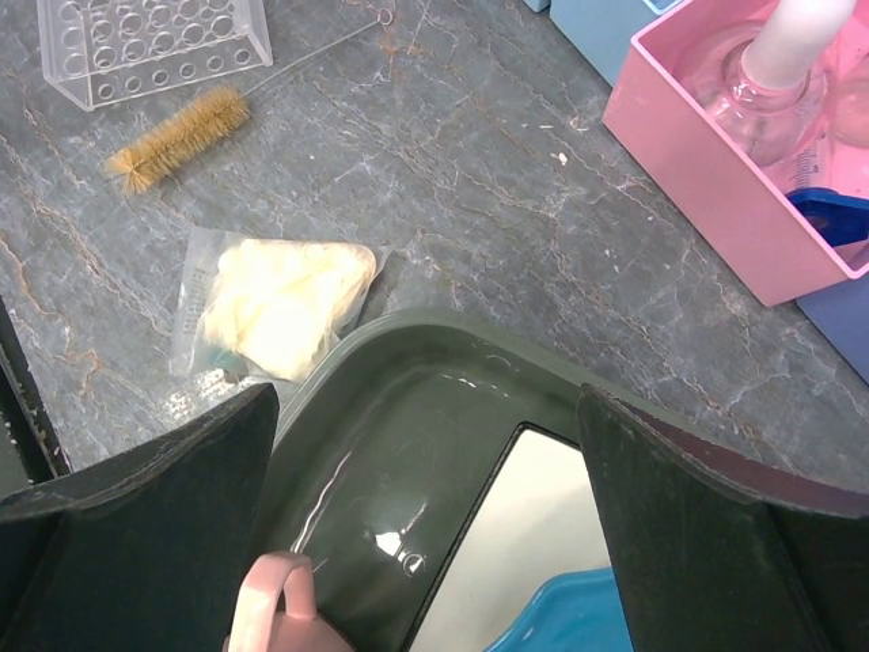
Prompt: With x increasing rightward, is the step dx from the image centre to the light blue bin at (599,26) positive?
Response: yes

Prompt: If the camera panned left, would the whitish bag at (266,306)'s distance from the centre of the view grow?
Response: no

